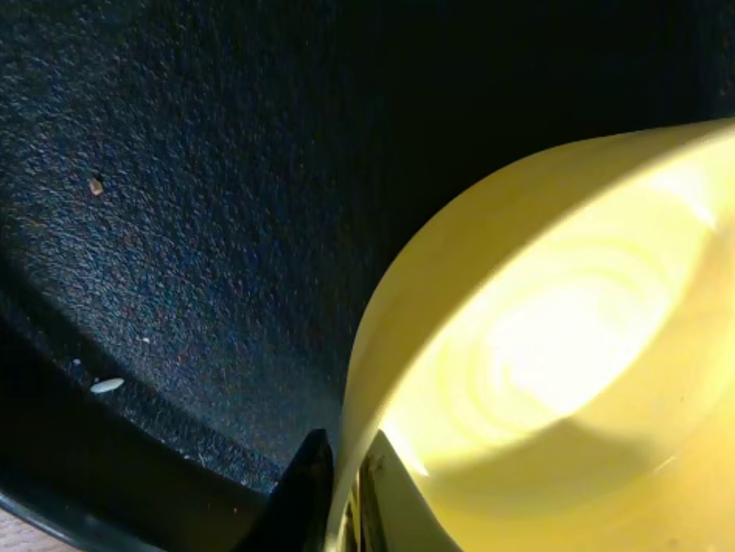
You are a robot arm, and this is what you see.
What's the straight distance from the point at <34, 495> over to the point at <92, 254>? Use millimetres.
about 46 mm
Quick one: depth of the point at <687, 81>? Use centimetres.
about 9.9 cm
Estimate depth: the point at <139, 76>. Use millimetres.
about 81 mm
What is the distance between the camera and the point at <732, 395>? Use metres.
about 0.122 m
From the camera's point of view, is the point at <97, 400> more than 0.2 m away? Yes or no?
no
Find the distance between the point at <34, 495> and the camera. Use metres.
about 0.091 m
